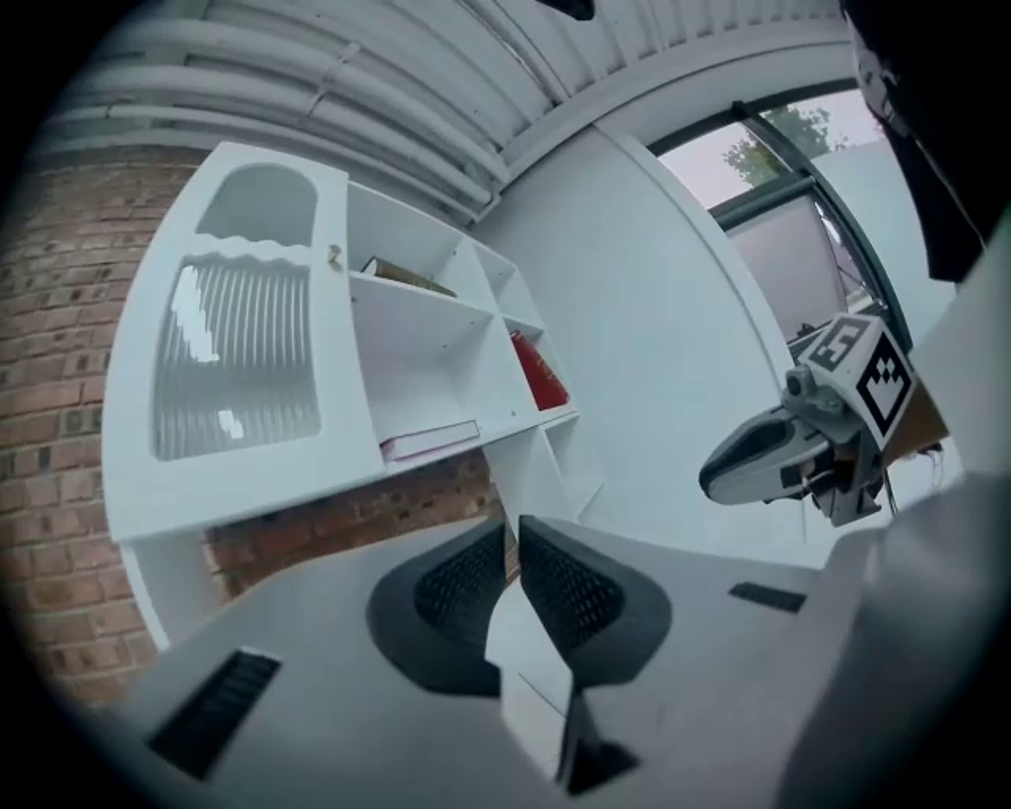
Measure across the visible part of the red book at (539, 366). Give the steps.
Physical span ≈ 21.5 cm
Endpoints: (529, 341), (555, 406)
Apparent span = √((555 − 529)² + (406 − 341)²) = 70 px
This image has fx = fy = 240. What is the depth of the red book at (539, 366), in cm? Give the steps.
Distance = focal length × physical span / apparent span = 240 × 21.5 / 70 = 73.7 cm
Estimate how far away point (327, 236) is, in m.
0.283
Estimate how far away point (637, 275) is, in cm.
93.1
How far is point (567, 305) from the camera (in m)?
1.129
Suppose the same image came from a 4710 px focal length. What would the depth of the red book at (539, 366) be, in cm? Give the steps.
Distance = focal length × physical span / apparent span = 4710 × 21.5 / 70 = 1446.6 cm
